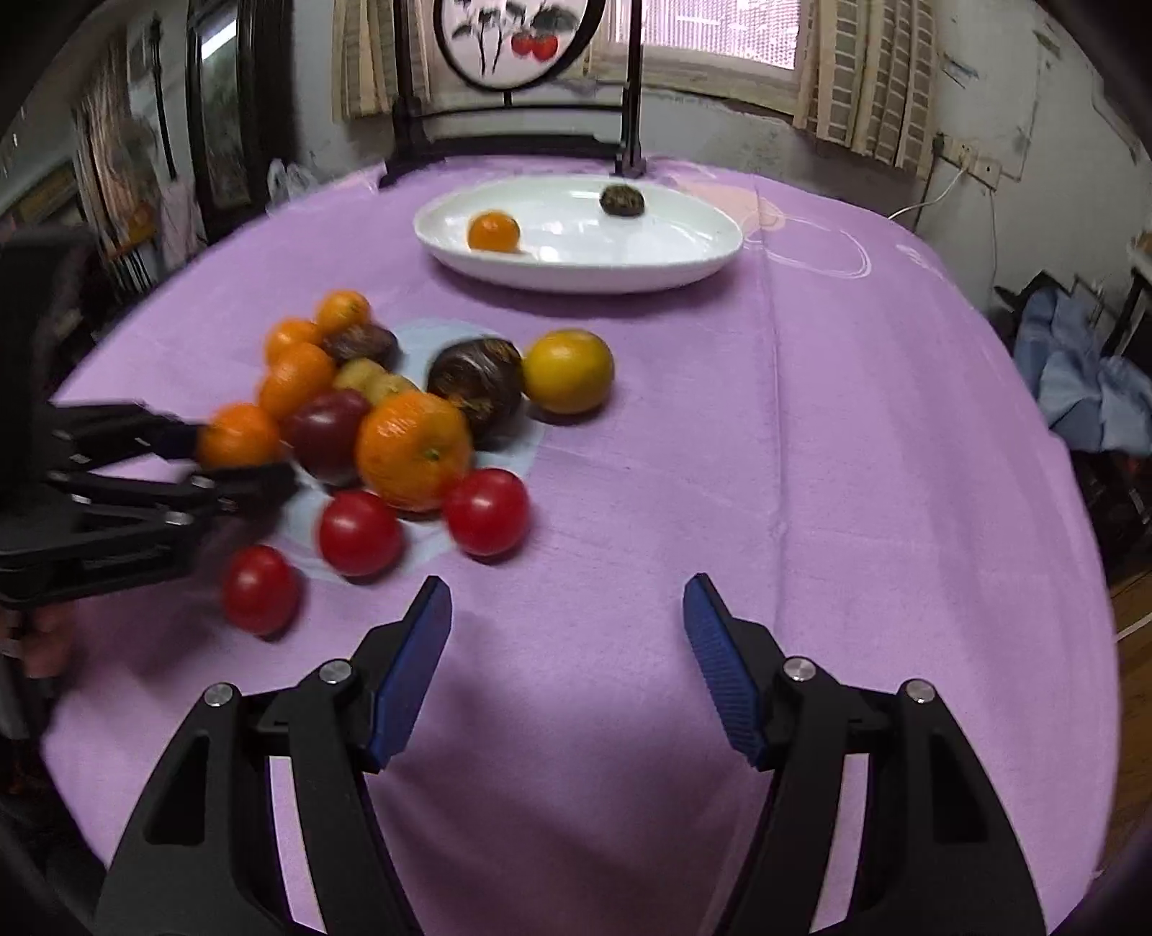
<question>How far back from the lens is the yellow-orange fruit?</question>
<answer>0.177 m</answer>
<question>The tomato — how wide is it in reality?</question>
<answer>0.030 m</answer>
<question>what's the real distance the yellow-orange fruit @ (568, 371) to the tomato @ (485, 509)</question>
<answer>0.069 m</answer>
